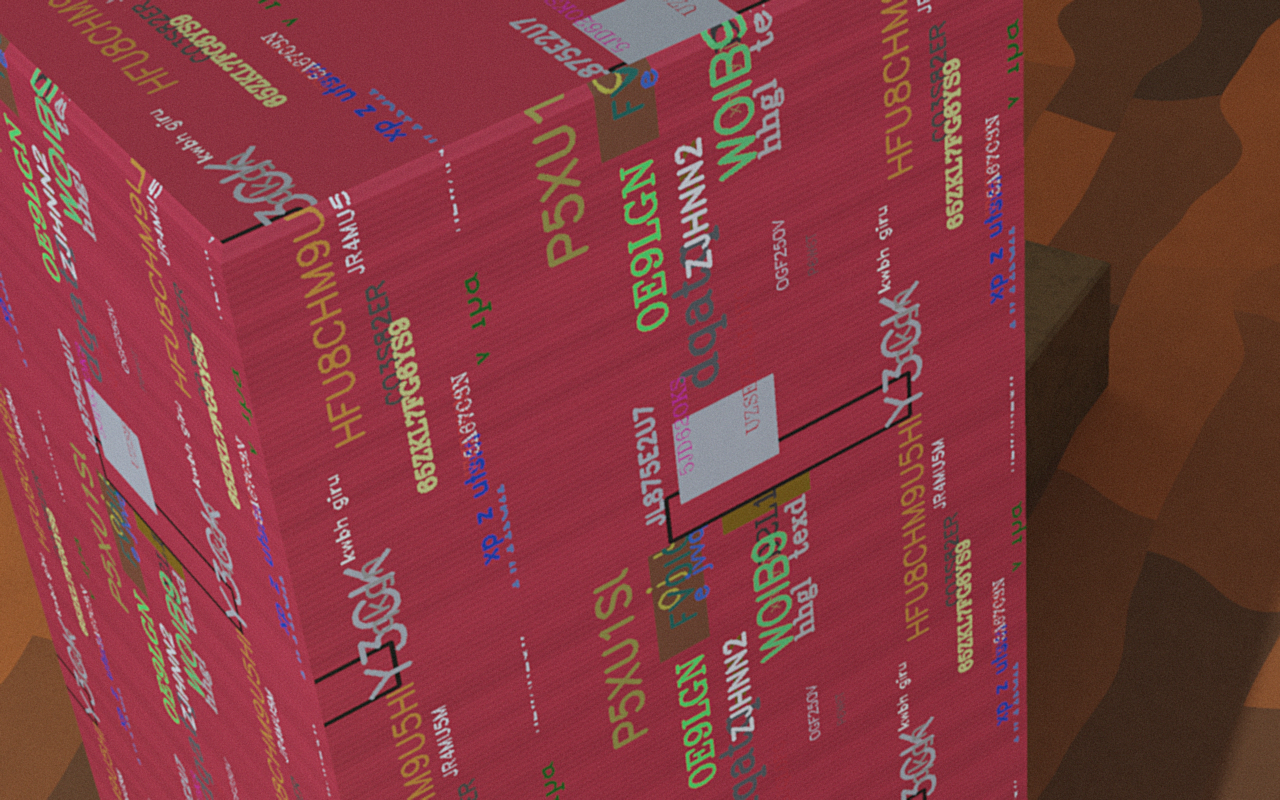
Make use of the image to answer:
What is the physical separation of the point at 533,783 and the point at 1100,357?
26.9 cm

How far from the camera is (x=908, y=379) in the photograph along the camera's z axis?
23.8 centimetres

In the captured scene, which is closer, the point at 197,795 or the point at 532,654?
the point at 532,654

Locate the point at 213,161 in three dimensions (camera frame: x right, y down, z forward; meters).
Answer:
(-0.030, -0.017, 0.199)

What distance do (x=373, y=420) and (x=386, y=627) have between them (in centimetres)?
1.9

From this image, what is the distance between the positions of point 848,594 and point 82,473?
6.8cm

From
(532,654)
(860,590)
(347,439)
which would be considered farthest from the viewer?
(860,590)

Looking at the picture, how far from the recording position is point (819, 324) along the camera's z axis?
0.228 metres

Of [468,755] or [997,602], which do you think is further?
[997,602]

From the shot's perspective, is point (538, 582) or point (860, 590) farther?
point (860, 590)

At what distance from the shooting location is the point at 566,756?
0.776ft

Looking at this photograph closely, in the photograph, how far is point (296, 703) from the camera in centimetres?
22.2

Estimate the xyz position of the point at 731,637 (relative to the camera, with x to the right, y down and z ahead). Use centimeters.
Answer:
(0.8, 2.0, 24.1)

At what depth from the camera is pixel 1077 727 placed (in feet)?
1.422

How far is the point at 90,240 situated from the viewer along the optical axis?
0.216 metres

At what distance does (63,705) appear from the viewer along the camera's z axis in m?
0.457

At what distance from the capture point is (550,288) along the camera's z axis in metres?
0.209

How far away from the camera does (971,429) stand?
0.808 feet

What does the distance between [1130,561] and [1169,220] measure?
3.72 inches

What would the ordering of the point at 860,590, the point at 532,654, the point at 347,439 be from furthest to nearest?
the point at 860,590, the point at 532,654, the point at 347,439

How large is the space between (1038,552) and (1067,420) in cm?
2.8

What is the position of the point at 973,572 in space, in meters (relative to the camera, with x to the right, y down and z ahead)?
(0.030, 0.015, 0.257)
